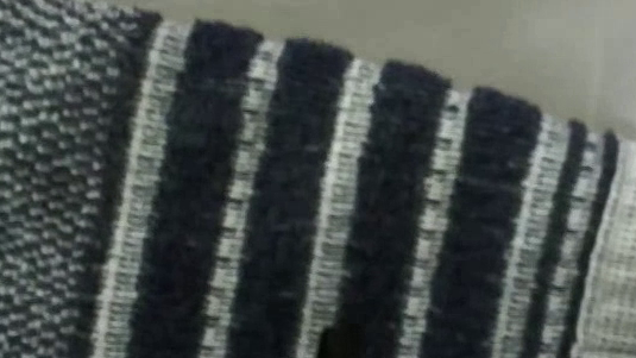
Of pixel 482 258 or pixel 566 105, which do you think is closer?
pixel 482 258

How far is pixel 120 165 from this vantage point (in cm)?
17.1

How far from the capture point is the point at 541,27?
0.19 meters

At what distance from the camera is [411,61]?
0.616 feet

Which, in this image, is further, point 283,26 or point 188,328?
point 283,26

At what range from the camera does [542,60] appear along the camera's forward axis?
18.6cm

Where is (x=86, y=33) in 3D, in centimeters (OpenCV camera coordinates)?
(-4.2, -2.6, 17.2)

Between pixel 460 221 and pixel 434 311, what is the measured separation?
0.02 meters

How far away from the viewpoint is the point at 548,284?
6.18 inches

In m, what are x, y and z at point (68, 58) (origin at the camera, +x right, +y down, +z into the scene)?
(-0.045, -0.021, 0.171)

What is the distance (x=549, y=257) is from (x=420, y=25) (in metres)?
0.06

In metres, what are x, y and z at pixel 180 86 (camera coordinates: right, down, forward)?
(-0.025, -0.017, 0.171)

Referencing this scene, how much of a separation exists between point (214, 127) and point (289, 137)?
14mm

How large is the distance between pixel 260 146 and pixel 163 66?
0.077 ft

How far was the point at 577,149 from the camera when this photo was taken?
6.23 inches

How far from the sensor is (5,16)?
17.5 centimetres

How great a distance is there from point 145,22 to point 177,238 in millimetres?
41

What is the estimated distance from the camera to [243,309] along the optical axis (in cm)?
16.9

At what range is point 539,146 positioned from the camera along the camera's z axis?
15.9 cm

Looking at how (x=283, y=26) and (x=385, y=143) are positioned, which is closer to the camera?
(x=385, y=143)

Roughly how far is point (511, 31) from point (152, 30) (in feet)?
0.24
